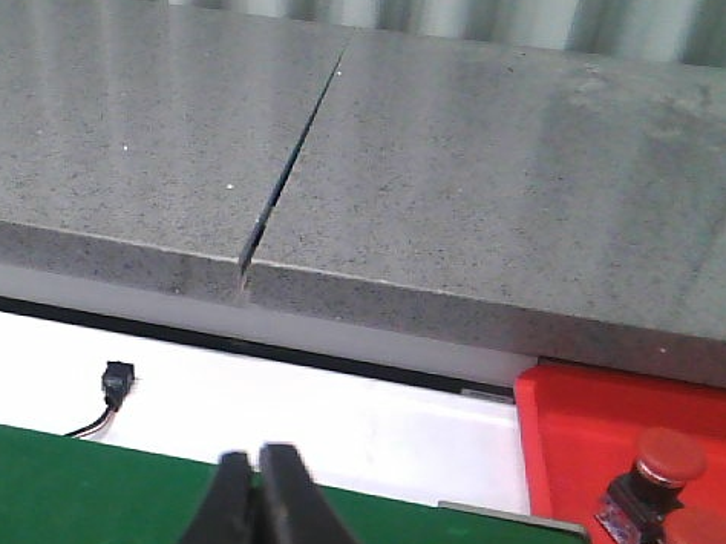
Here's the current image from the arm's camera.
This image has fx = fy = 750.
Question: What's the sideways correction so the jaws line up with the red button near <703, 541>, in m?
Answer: 0.222 m to the right.

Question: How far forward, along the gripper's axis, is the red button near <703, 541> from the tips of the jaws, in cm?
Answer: About 21.8 cm.

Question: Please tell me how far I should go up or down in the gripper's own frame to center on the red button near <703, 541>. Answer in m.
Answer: 0.175 m down.

